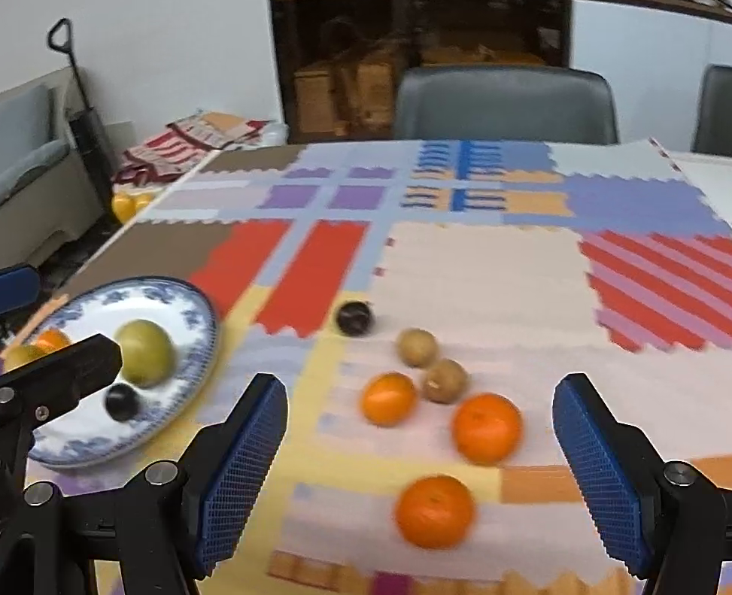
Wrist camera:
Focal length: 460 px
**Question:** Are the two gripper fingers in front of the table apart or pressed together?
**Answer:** The two gripper fingers are apart.

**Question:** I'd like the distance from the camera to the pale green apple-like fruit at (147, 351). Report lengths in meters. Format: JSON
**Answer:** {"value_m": 0.306}

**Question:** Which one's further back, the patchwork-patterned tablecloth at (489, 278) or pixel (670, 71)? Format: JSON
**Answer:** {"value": "pixel (670, 71)"}

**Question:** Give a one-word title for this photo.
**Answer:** Tabletop

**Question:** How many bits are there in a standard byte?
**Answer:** Eight bits

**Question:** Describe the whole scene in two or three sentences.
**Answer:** A table covered with a colourful patterned cloth holds several small round fruits, with more on a patterned plate to the left. Dark gripper fingers with blue pads reach in from the bottom of the view. Grey chairs stand at the far side of the table.

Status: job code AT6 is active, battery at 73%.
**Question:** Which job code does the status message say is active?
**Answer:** The active job code is AT6.

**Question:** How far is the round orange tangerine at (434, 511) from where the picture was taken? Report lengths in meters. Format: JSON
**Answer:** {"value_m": 0.200}

